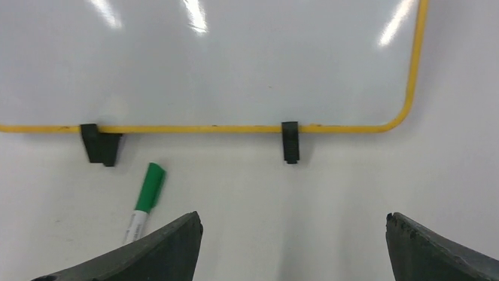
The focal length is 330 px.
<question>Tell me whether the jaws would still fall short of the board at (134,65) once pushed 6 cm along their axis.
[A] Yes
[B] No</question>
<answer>A</answer>
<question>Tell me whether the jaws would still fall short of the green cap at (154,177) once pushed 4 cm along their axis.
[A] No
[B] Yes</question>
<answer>B</answer>
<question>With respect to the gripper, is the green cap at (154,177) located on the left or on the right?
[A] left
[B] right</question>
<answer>A</answer>
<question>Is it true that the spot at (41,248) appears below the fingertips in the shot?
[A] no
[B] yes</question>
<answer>B</answer>
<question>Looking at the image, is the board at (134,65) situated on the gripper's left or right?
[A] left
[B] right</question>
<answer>A</answer>
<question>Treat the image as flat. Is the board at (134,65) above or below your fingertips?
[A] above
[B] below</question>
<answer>A</answer>
